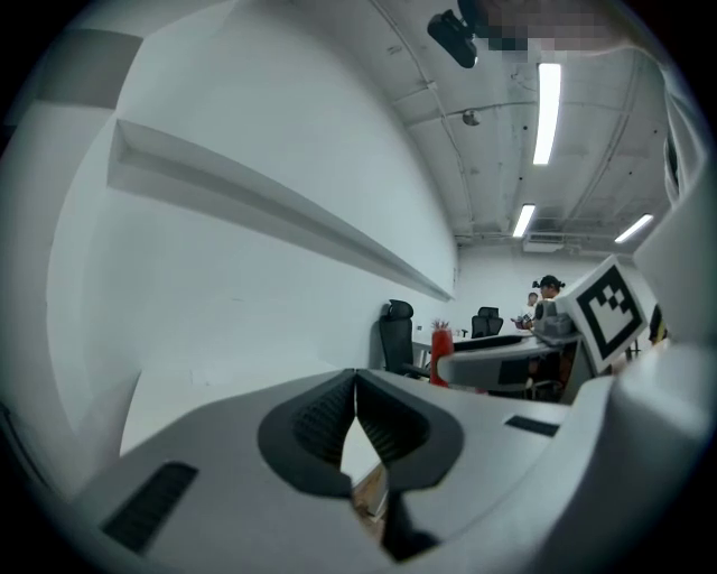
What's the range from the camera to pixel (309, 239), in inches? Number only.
31.8
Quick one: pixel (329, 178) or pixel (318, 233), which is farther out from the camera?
pixel (318, 233)
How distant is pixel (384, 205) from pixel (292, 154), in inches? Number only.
27.2
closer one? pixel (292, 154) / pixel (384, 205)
pixel (292, 154)
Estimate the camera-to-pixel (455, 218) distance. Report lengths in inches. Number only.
124.3
